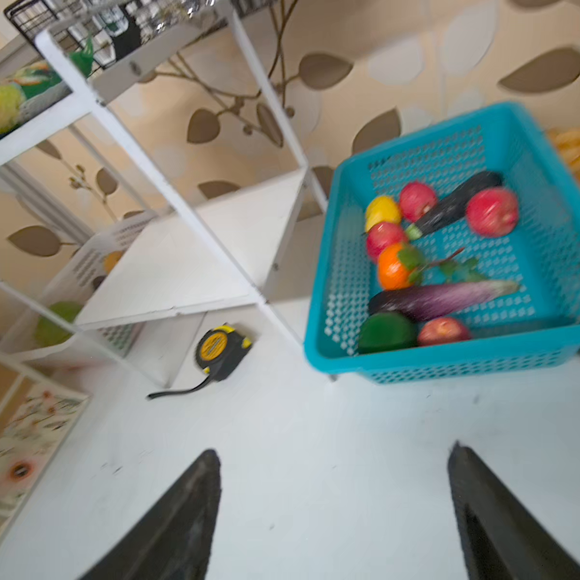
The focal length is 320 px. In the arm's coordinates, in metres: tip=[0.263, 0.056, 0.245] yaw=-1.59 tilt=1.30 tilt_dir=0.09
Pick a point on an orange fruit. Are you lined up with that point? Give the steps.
Orange fruit: at (393, 274)
Going straight down, the gripper lands at: (449, 574)
Offset right in the image ≈ 0.008 m (measured in the arm's xy plane; from this camera angle, the point appears left of the landing spot)
Offset up in the image ≈ 0.256 m
Image right, in the arm's axes = (cos(yaw), sin(yaw)) = (cos(-1.59), sin(-1.59)) = (-0.019, -1.000)
Image up, in the arm's axes = (-sin(yaw), cos(yaw)) = (1.000, -0.019)
Move = offset right · image right + offset up · image up = 0.008 · (-0.019, -1.000) + 0.256 · (1.000, -0.019) = (0.256, -0.013) m
Goal = tip + move = (0.263, 0.056) + (0.256, -0.013) = (0.519, 0.043) m
Distance to move = √(0.256² + (-0.013)²) = 0.256 m
Lined up (within 0.02 m)? 0.256 ≥ 0.02, so no
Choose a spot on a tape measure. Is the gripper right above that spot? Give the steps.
Tape measure: at (223, 347)
Going straight down, the gripper lands at: (449, 574)
Offset right in the image ≈ -0.251 m
Offset up in the image ≈ 0.243 m
Image right, in the arm's axes = (cos(yaw), sin(yaw)) = (cos(-1.59), sin(-1.59)) = (-0.019, -1.000)
Image up, in the arm's axes = (-sin(yaw), cos(yaw)) = (1.000, -0.019)
Move = offset right · image right + offset up · image up = -0.251 · (-0.019, -1.000) + 0.243 · (1.000, -0.019) = (0.248, 0.246) m
Goal = tip + move = (0.263, 0.056) + (0.248, 0.246) = (0.511, 0.302) m
Distance to move = √(0.248² + 0.246²) = 0.349 m
Lined up (within 0.02 m)? 0.349 ≥ 0.02, so no
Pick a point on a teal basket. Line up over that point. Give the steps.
Teal basket: at (577, 303)
Going straight down, the gripper lands at: (449, 574)
Offset right in the image ≈ 0.160 m
Offset up in the image ≈ 0.159 m
Image right, in the arm's axes = (cos(yaw), sin(yaw)) = (cos(-1.59), sin(-1.59)) = (-0.019, -1.000)
Image up, in the arm's axes = (-sin(yaw), cos(yaw)) = (1.000, -0.019)
Move = offset right · image right + offset up · image up = 0.160 · (-0.019, -1.000) + 0.159 · (1.000, -0.019) = (0.156, -0.163) m
Goal = tip + move = (0.263, 0.056) + (0.156, -0.163) = (0.419, -0.107) m
Distance to move = √(0.156² + (-0.163)²) = 0.226 m
Lined up already (within 0.02 m)? 0.226 ≥ 0.02, so no
